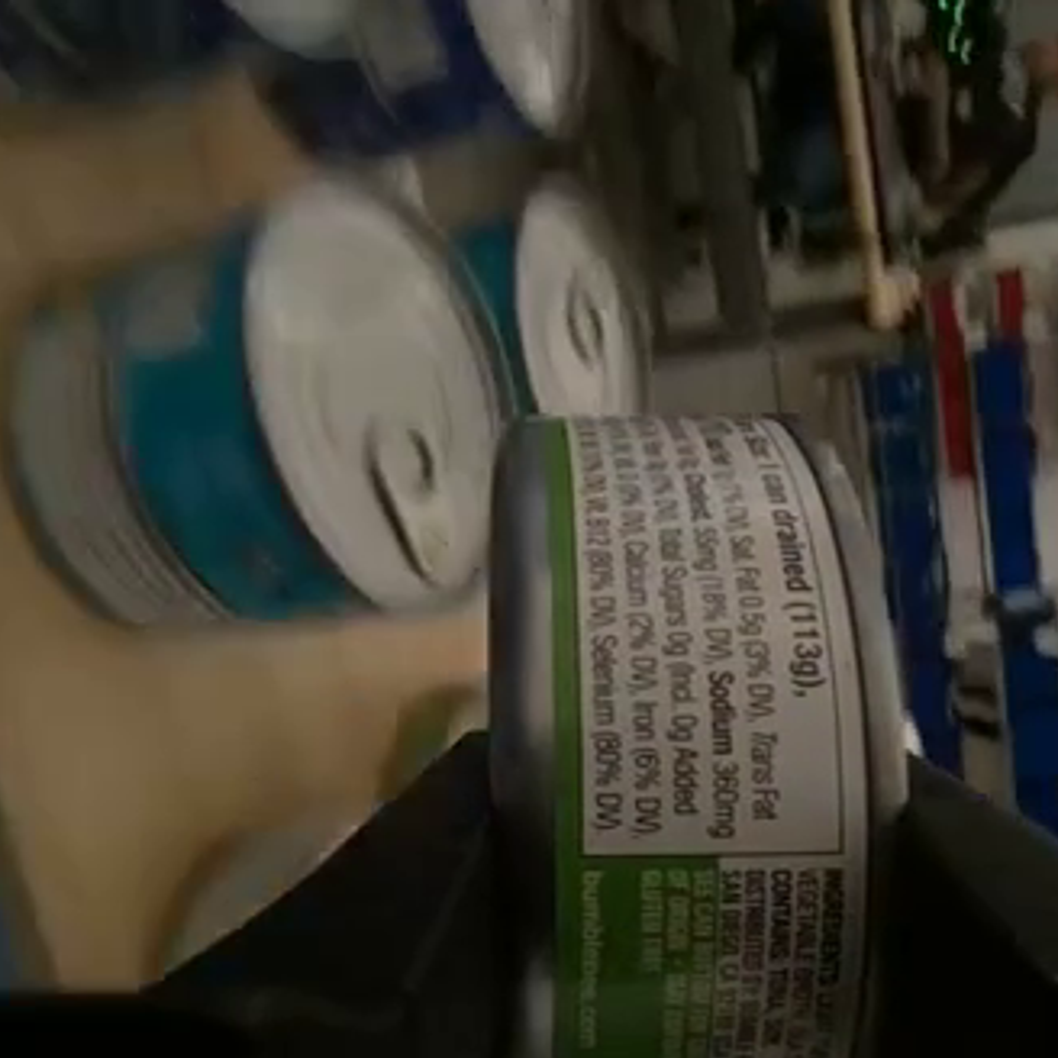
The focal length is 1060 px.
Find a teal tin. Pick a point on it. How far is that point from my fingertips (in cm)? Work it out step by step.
Where the fingertips would meet: at (660, 767), depth ≈ 10.9 cm
Teal tin: at (262, 388), depth ≈ 16.8 cm
Ahead = object depth - fingertip depth = 16.8 - 10.9 = 5.9 cm
Right of the fingertips ≈ -5.8 cm
Down from the fingertips ≈ -5.0 cm
Straight-line distance = sqrt(ahead^2 + right^2 + down^2) = sqrt(5.9^2 + (-5.8)^2 + (-5.0)^2) = 9.7 cm
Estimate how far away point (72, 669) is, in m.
0.206
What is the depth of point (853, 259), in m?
2.589
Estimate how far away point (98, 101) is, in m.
0.195
